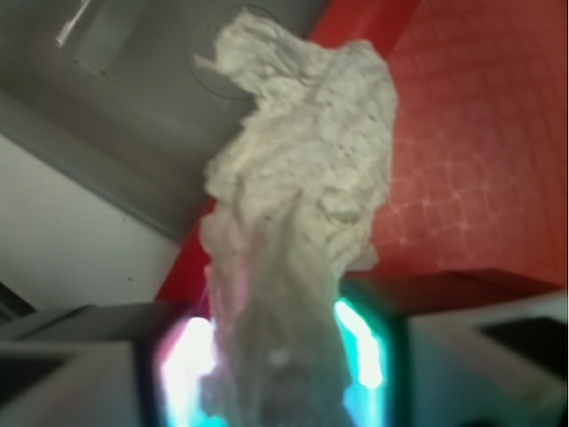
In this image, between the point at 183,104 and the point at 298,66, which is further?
the point at 183,104

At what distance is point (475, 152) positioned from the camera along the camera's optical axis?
0.07 metres

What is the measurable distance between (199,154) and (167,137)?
1.8cm

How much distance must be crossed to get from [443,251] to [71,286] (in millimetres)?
109

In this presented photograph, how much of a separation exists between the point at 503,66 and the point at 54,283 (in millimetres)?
147

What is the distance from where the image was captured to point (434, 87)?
7.4 centimetres

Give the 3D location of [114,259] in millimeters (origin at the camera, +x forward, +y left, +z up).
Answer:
(88, 48, -13)

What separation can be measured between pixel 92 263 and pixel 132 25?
12.9 centimetres

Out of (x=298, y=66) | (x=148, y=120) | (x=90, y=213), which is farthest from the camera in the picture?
(x=148, y=120)

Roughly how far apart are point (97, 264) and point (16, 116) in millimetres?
58

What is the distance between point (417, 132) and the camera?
7.4cm

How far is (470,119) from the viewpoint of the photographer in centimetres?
7.4

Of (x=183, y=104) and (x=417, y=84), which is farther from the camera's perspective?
(x=183, y=104)

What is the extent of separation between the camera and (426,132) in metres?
0.07

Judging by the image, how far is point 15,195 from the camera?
0.294 feet

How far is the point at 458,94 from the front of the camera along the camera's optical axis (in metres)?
0.07

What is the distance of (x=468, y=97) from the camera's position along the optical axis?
7.4 centimetres

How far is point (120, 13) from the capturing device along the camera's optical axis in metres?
0.14

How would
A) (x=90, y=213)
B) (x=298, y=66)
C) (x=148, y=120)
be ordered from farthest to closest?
(x=148, y=120), (x=90, y=213), (x=298, y=66)

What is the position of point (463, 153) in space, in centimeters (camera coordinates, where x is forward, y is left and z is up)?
(7.4, -5.1, 1.7)

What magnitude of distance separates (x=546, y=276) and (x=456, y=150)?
0.04 m

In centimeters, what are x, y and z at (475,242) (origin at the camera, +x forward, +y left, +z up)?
(7.4, -5.3, -0.6)

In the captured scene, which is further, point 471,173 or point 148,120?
point 148,120
